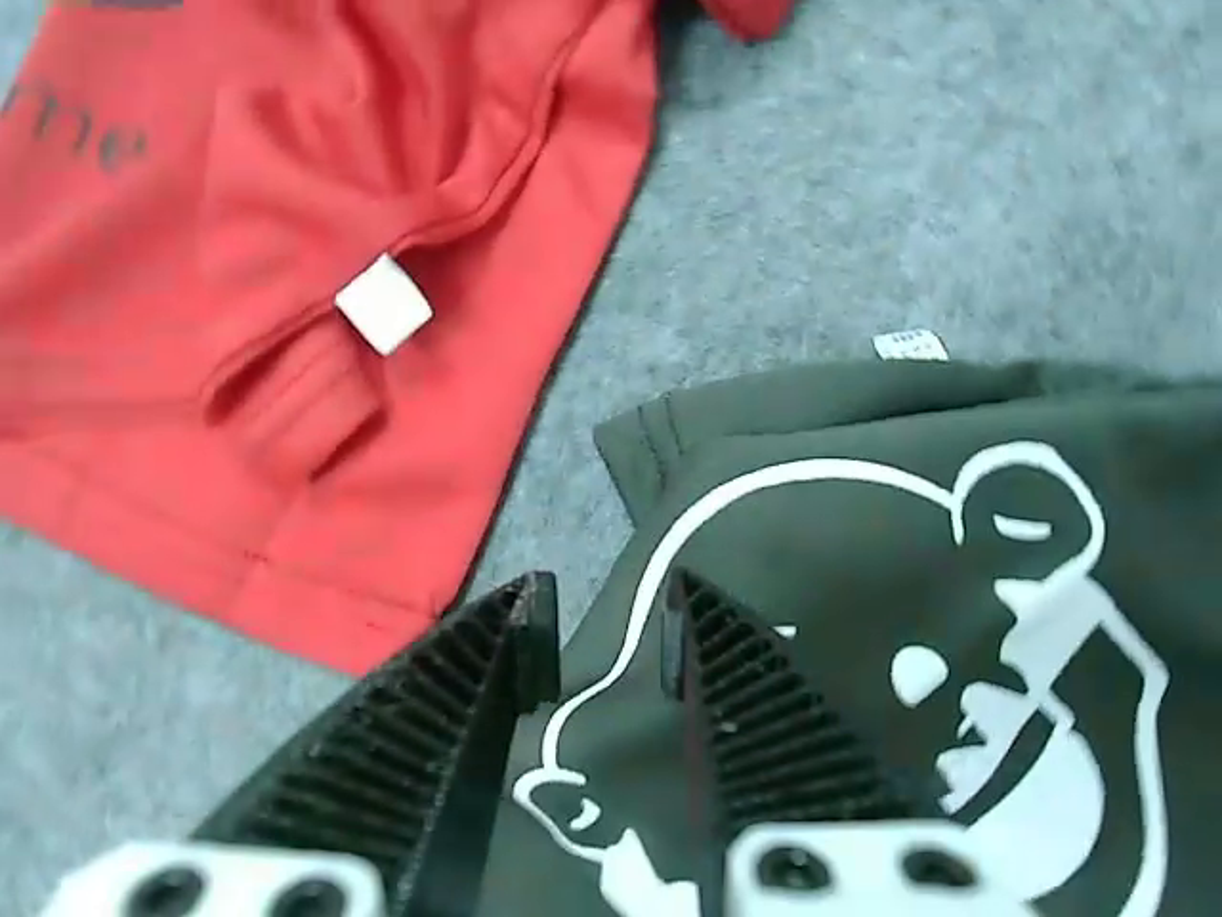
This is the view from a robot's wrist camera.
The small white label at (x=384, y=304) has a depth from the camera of 0.19m.
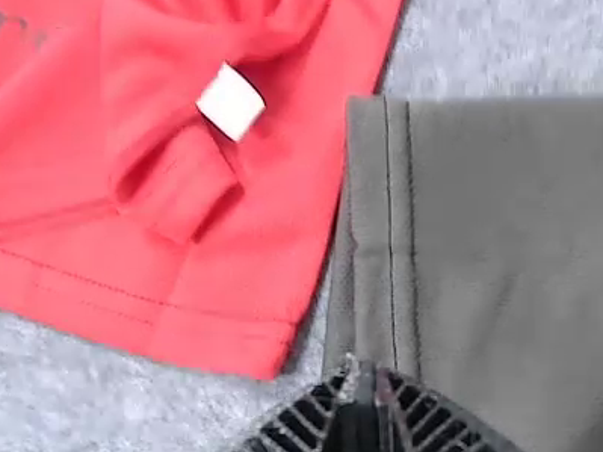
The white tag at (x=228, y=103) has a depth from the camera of 0.21m.
